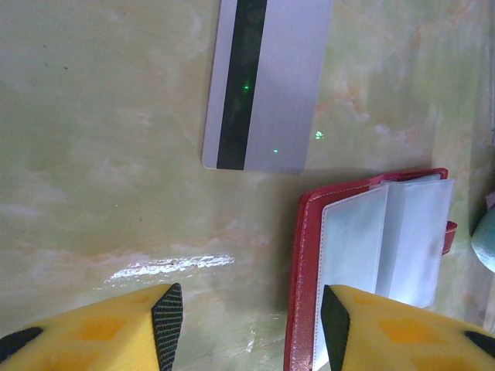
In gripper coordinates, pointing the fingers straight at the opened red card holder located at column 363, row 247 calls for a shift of 61 millimetres to the right and 37 millimetres down.
